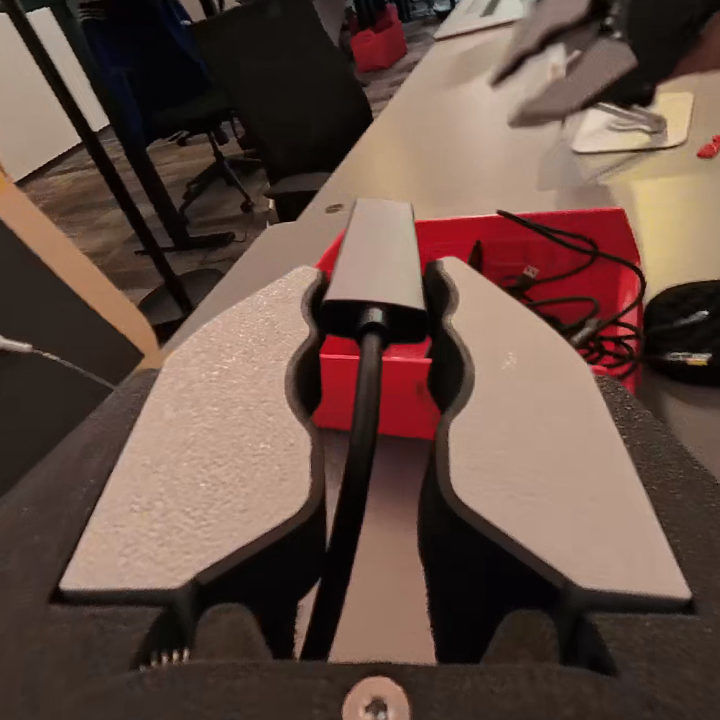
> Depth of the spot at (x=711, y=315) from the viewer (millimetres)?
480 millimetres
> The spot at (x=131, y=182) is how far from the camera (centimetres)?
406.0 centimetres
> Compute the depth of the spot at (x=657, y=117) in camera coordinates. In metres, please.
0.847 metres
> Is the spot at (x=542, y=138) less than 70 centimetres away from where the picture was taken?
no
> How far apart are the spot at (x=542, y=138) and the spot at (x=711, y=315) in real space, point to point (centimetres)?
62.4 centimetres
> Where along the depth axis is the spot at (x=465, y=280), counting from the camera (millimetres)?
116 millimetres
